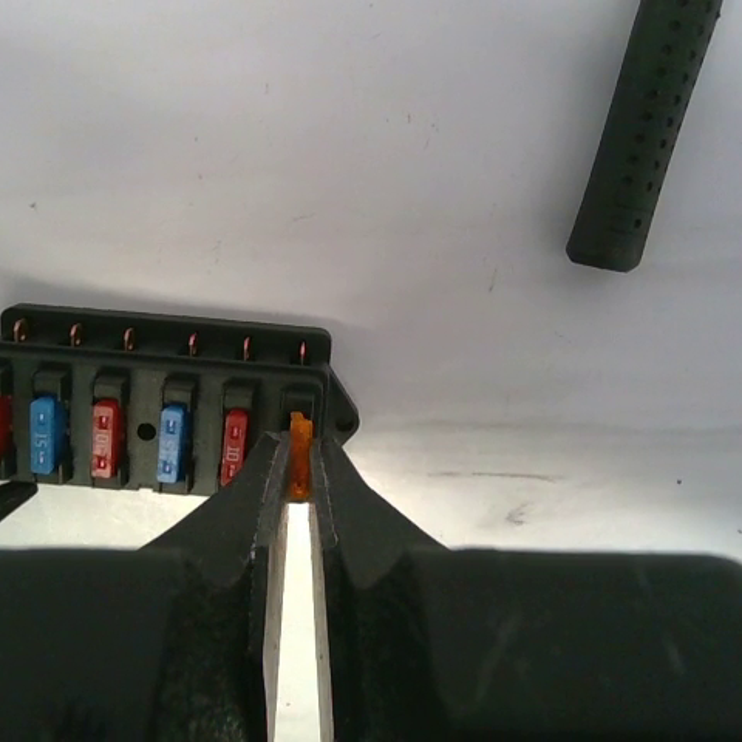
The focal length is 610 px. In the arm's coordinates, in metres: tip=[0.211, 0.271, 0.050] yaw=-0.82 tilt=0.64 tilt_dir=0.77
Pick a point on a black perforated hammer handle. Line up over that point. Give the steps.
Black perforated hammer handle: at (671, 30)
Spot straight below the gripper: (293, 407)
Error right in the picture ≈ 0.091 m
Error up in the picture ≈ 0.098 m
Picture right, in the arm's axes = (cos(yaw), sin(yaw)) = (cos(-0.82), sin(-0.82)) = (0.682, -0.731)
Picture up, in the arm's axes = (-sin(yaw), cos(yaw)) = (0.731, 0.682)
Move = error right × picture right + error up × picture up = 0.091 × (0.682, -0.731) + 0.098 × (0.731, 0.682) = (0.134, 0.000) m
New position = tip + move = (0.211, 0.271) + (0.134, 0.000) = (0.345, 0.271) m
Distance to move = √(0.134² + 0.000²) = 0.134 m
Lined up before moving (within 0.02 m)? 0.134 ≥ 0.02, so no
